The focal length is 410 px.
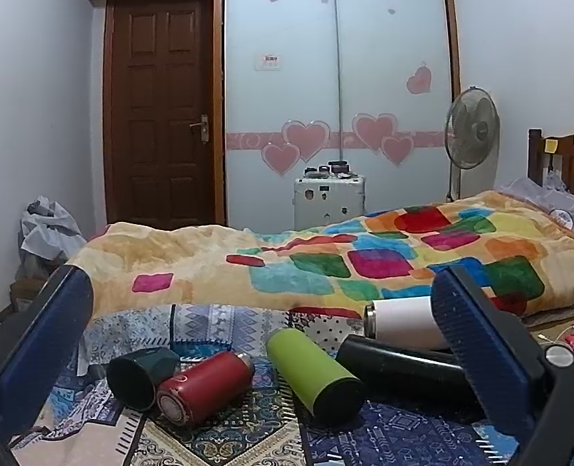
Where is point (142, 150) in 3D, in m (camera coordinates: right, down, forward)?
(-1.067, -0.589, 2.833)

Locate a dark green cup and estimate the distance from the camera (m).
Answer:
[133,379], 0.438 m

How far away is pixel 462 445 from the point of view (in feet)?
1.180

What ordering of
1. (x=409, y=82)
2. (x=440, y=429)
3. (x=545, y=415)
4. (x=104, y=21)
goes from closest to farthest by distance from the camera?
(x=545, y=415)
(x=440, y=429)
(x=409, y=82)
(x=104, y=21)

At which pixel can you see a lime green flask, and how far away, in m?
(315, 377), 0.434 m

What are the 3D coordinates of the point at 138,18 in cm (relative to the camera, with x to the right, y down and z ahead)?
(-111.6, -157.2, 259.2)

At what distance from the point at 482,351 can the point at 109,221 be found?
10.369 ft

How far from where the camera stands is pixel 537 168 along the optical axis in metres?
1.656

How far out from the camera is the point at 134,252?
38.99 inches

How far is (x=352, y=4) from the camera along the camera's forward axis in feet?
7.135

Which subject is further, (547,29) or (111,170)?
(111,170)

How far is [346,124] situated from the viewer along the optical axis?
2.346 meters

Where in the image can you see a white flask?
(401, 317)

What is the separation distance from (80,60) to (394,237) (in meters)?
2.425

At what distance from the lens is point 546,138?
1.559 meters

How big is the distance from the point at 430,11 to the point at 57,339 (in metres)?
2.743

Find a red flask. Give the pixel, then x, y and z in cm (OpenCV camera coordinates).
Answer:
(200,395), at (-9.1, 18.2, 41.8)

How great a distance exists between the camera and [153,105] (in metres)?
2.762

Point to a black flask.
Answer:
(401,372)

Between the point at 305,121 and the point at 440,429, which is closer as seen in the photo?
the point at 440,429

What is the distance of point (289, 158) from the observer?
2366mm

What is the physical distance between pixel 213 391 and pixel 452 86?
8.149 feet
